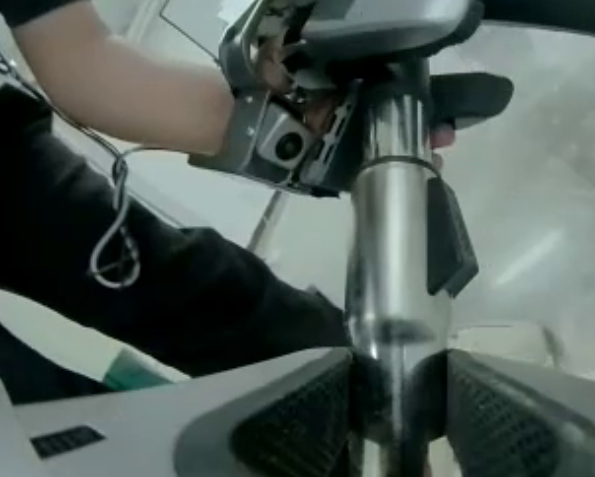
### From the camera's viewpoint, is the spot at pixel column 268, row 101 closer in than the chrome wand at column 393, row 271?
No.

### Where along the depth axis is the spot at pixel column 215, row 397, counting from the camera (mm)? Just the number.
78

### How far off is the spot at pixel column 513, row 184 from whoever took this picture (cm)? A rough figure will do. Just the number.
47

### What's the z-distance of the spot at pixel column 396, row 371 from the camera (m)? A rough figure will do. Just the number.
0.10

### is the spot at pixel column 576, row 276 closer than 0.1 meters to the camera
No.

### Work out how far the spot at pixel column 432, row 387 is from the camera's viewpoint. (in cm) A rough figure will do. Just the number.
10

